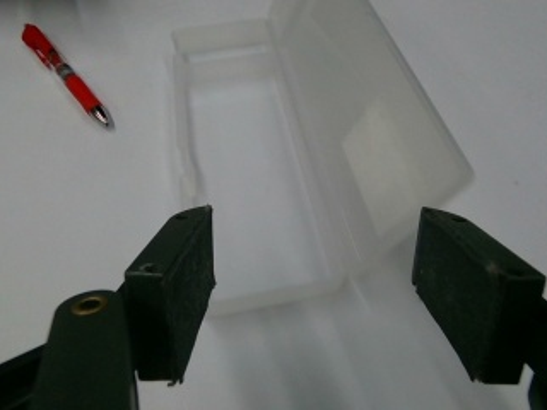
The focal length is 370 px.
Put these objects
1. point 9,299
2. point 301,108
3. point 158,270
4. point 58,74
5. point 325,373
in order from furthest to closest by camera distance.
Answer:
point 58,74 > point 301,108 > point 9,299 > point 325,373 > point 158,270

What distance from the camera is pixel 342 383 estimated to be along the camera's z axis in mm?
157

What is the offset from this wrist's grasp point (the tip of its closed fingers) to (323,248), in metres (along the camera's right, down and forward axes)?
(0.016, 0.014, 0.078)

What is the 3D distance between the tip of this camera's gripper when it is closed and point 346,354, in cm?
7.9

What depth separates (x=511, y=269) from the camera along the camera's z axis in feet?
0.228

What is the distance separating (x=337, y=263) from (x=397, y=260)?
0.030m

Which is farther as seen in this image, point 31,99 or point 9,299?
point 31,99

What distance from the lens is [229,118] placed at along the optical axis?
24.4 cm

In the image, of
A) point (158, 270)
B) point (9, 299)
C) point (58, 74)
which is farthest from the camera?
point (58, 74)

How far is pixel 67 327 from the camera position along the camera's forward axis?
0.063m

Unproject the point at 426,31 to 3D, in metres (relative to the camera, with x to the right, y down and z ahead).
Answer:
(0.119, -0.135, 0.286)

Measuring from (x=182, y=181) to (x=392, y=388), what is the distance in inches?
5.97

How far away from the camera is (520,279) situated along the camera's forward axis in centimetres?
6.7

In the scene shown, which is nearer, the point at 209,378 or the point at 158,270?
the point at 158,270

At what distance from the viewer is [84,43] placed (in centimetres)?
29.9

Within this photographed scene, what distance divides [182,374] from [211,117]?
195 mm

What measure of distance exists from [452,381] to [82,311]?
5.97 inches

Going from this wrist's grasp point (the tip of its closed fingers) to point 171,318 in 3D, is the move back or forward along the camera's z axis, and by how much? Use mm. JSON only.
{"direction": "back", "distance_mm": 41}

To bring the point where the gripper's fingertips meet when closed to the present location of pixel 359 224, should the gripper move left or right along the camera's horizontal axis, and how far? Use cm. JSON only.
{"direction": "right", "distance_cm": 3.1}

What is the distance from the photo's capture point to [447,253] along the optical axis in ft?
0.285

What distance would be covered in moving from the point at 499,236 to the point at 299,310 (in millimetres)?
111

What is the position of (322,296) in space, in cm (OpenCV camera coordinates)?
(2.3, 4.4, 17.7)

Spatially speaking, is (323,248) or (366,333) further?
(323,248)

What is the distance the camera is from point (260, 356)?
0.164 metres

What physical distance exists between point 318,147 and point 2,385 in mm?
193

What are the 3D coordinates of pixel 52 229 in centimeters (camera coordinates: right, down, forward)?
(-12.2, 1.4, 20.5)

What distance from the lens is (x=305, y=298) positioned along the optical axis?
17.7 centimetres
